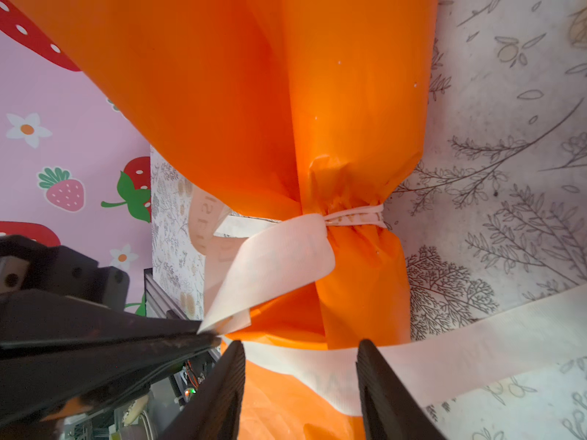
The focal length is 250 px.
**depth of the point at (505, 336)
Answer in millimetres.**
126 mm

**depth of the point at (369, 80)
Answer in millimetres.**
114 mm

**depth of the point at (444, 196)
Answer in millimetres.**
143 mm

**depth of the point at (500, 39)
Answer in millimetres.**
120 mm

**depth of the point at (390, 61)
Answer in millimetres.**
113 mm

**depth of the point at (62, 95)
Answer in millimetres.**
540 mm

